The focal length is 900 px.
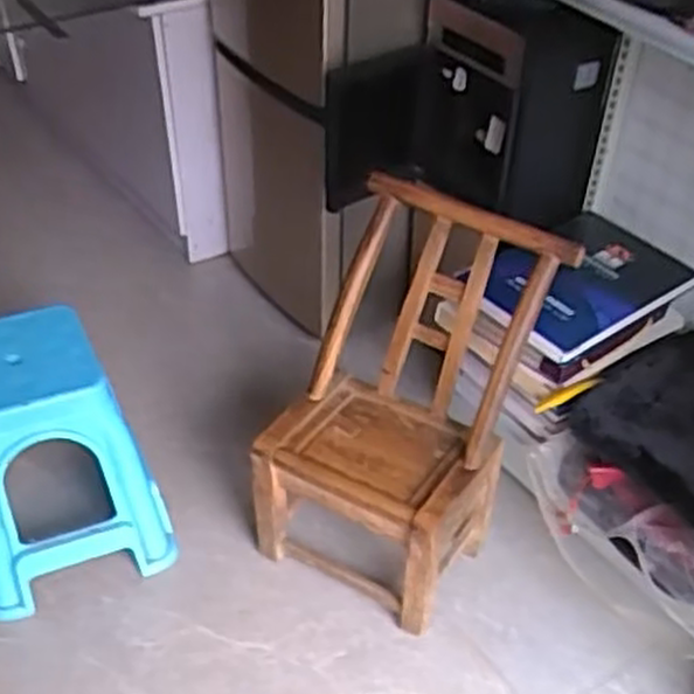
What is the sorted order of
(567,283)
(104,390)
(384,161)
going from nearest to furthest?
(104,390)
(567,283)
(384,161)

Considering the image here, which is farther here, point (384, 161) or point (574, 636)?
point (384, 161)

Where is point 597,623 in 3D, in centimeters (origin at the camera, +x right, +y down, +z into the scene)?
(49.6, 54.5, 170.3)

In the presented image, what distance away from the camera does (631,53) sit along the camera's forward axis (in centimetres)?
179.0

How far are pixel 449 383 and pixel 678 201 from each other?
0.611 metres

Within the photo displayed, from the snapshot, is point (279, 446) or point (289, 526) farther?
point (289, 526)

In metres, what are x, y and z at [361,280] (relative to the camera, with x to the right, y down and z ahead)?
(0.030, -0.118, 1.754)

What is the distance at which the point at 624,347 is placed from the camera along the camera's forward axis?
184.3 cm

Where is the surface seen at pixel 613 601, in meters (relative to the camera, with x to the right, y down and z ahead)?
(0.517, 0.491, 1.672)

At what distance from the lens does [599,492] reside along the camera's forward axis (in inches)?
66.91

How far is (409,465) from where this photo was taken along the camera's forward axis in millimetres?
1679

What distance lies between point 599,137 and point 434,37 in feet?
1.297

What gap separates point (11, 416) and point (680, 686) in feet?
4.308

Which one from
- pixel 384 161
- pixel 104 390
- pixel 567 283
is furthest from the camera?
pixel 384 161

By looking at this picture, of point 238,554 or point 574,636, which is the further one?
point 238,554

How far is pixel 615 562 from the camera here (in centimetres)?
168.0

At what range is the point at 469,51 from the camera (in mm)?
1880

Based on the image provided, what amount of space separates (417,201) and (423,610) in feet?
2.480

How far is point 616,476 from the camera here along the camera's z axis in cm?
167.4

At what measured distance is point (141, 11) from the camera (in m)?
2.258

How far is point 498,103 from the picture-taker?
196.2 centimetres

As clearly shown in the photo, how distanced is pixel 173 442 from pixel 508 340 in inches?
38.99

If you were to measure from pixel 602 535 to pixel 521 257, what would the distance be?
0.574 meters
